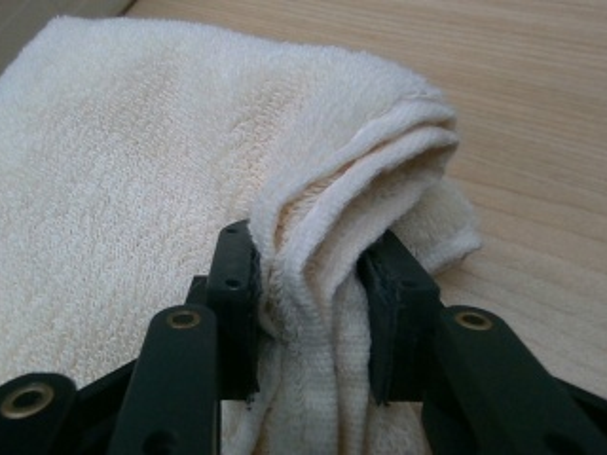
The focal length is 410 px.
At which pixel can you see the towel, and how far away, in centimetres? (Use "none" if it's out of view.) (312, 275), 8 centimeters
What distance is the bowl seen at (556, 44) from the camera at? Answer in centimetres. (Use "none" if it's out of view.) none
